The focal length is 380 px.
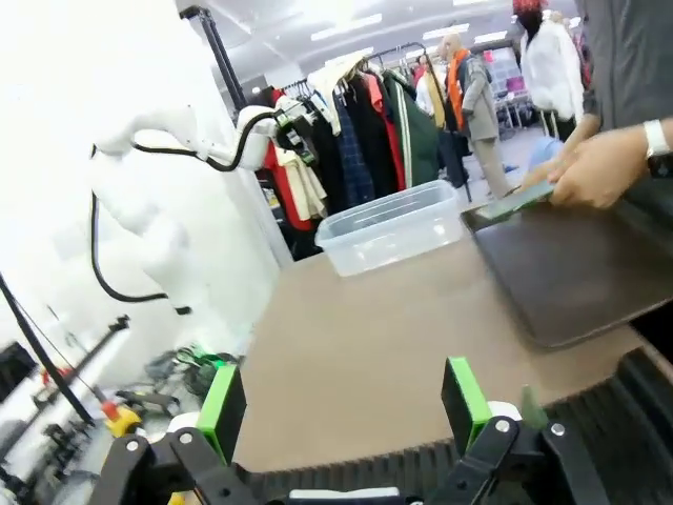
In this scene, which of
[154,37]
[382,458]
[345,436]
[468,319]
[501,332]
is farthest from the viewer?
[154,37]

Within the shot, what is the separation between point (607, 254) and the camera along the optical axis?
1.467 feet

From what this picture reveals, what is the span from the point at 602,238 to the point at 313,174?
5.560 ft

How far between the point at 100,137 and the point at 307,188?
1335mm

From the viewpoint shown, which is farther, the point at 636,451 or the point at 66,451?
the point at 66,451

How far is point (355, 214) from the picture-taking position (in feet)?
3.097

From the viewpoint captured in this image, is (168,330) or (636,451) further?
(168,330)

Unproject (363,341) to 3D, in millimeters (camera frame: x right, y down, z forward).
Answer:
(40, 126, 597)

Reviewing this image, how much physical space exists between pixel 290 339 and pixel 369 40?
20.752ft

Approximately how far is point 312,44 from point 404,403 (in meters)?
5.834

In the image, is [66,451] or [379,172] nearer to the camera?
[66,451]

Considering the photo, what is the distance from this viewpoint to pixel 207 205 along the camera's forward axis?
196.2 cm

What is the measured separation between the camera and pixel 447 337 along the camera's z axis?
1.711 ft

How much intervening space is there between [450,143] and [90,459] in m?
3.598

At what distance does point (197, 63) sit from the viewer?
1899 mm

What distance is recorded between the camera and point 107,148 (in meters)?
0.813

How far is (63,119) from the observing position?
4.831 feet

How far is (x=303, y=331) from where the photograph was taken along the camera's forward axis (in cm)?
69.6

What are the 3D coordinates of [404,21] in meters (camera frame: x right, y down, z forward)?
(1.042, -3.796, 5.068)

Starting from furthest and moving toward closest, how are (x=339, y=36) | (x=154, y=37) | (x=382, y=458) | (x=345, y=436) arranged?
(x=339, y=36)
(x=154, y=37)
(x=345, y=436)
(x=382, y=458)

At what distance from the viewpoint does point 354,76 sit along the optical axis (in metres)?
1.848

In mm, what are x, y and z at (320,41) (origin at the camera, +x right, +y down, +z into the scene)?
(-270, -3327, 5035)

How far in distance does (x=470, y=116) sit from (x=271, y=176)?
75.39 inches
